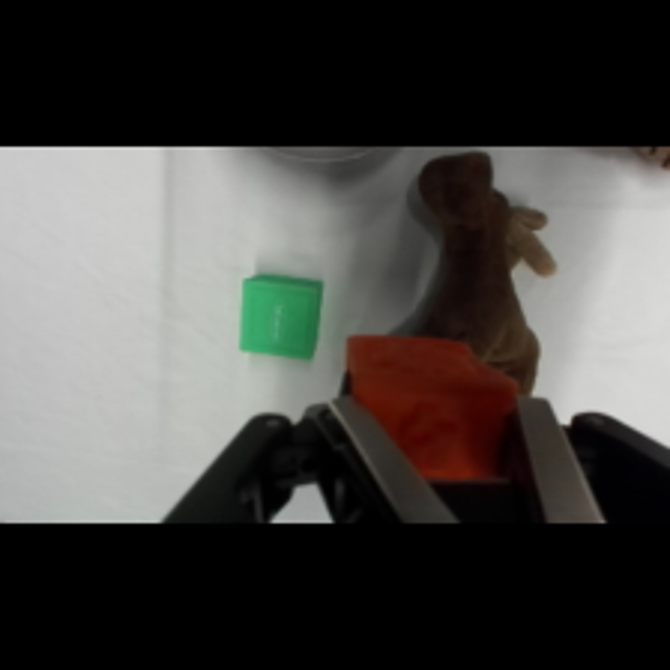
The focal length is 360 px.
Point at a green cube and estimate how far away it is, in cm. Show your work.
Position in the image: (282, 315)
Endpoints: (276, 354), (284, 277)
Span in pixels = √((284 - 276)² + (354 - 277)²) = 77 px
True span ≈ 5.7 cm
Depth = focal length × true span / span in pixels = 360 × 5.7 / 77 = 26.6 cm
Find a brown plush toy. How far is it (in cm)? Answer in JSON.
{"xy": [483, 255], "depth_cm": 24.9}
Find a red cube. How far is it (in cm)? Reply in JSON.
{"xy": [432, 405], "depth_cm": 11.2}
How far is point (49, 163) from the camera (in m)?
0.29
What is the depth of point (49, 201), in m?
0.30
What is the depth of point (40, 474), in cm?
35.5
